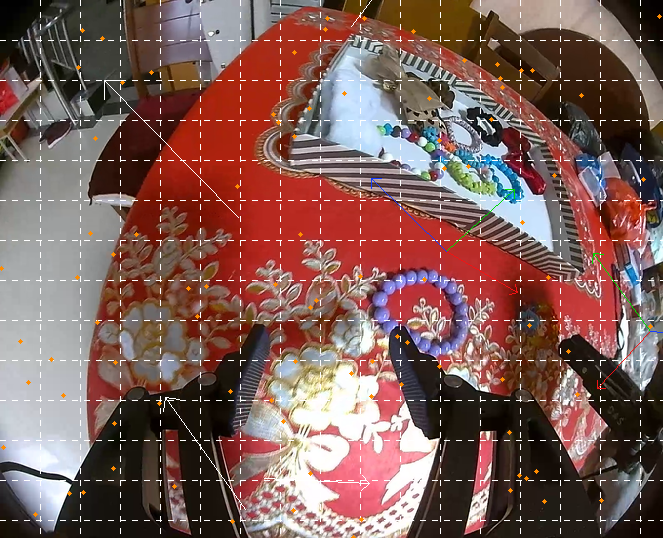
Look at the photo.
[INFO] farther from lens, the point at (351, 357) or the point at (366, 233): The point at (366, 233).
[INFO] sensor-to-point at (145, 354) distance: 120 millimeters.
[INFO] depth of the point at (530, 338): 182 millimeters.
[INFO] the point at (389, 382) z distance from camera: 146 millimeters.
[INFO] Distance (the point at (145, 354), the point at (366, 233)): 165 millimeters.
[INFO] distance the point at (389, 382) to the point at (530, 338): 160 millimeters.
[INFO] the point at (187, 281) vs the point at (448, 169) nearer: The point at (187, 281).
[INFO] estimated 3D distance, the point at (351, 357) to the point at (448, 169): 186 millimeters.
